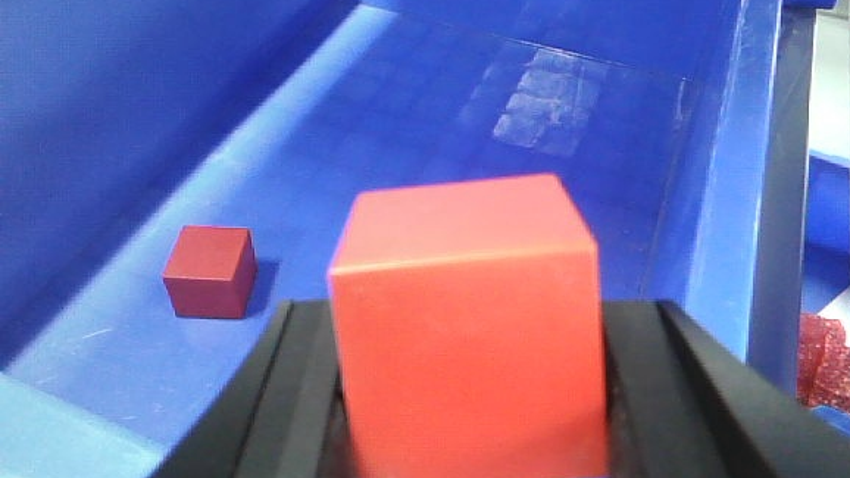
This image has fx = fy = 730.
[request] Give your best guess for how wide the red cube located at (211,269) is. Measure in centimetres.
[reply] Around 4.6 centimetres, I'd say.
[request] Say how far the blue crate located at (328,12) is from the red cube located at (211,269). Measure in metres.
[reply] Approximately 0.294 metres.
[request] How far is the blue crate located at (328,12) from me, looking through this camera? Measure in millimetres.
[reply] Around 609 millimetres.
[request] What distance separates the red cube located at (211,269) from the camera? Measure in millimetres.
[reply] About 375 millimetres from the camera.
